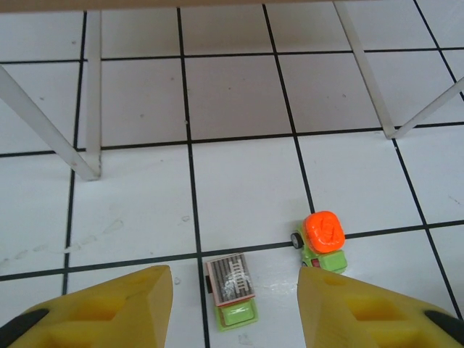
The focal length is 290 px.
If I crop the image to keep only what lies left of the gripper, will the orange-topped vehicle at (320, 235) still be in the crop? no
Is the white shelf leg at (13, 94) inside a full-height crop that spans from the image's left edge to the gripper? yes
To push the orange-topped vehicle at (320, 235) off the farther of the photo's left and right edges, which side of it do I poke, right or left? right
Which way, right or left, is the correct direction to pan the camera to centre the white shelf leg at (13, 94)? left
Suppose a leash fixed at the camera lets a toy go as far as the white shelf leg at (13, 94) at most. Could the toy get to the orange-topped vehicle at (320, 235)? no
